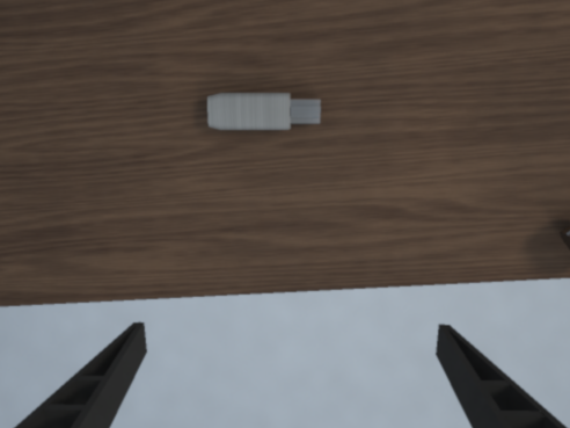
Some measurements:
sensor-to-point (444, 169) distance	24.0 cm.
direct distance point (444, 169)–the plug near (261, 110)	10.0 cm.
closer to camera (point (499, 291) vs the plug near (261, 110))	The plug near (261, 110).
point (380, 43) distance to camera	22.4 cm.
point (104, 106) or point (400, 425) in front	Point (104, 106).
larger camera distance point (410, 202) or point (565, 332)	Point (565, 332).
